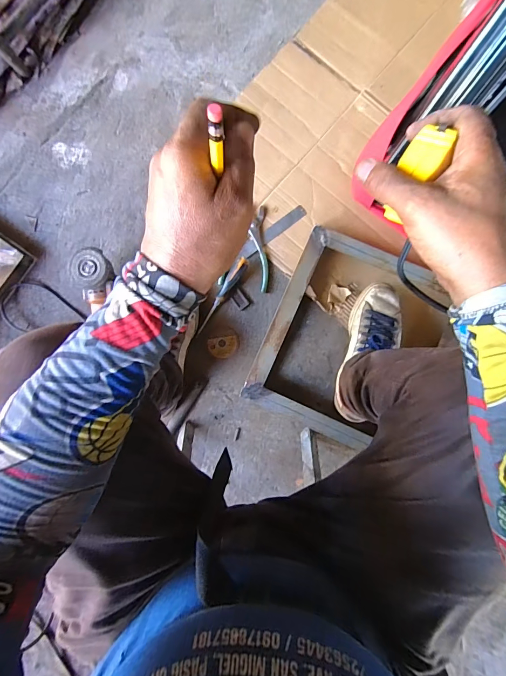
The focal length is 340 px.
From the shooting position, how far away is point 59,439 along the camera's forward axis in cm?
21.1

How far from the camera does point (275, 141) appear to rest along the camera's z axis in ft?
2.452

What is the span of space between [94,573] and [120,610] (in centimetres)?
5.0

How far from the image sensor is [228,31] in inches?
29.94

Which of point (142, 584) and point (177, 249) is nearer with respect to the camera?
point (177, 249)

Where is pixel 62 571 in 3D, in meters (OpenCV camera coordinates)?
(-0.164, 0.198, 0.314)

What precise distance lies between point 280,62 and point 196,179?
801 millimetres

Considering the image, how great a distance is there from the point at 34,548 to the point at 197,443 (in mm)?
558

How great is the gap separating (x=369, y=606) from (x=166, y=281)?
337mm

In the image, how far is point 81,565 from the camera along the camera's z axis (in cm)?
31.6

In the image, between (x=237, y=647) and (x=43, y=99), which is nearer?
(x=237, y=647)

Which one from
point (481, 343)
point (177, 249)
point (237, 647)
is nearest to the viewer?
point (177, 249)

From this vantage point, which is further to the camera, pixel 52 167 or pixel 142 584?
pixel 52 167

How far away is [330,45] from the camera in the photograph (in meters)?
0.747

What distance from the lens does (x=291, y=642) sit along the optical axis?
0.265m

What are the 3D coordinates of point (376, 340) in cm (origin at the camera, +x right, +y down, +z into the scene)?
(23.5, 0.0, 65.7)

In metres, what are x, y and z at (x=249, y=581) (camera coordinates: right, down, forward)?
(-0.003, 0.221, 0.339)

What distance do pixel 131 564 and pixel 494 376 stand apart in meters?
0.344

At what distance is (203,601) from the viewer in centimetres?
32.1

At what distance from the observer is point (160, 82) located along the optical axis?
2.510ft

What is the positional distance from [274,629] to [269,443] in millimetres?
490

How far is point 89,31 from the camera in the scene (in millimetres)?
771

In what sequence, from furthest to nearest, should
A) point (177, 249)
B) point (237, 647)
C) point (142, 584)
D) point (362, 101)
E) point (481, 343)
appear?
point (362, 101)
point (142, 584)
point (237, 647)
point (481, 343)
point (177, 249)
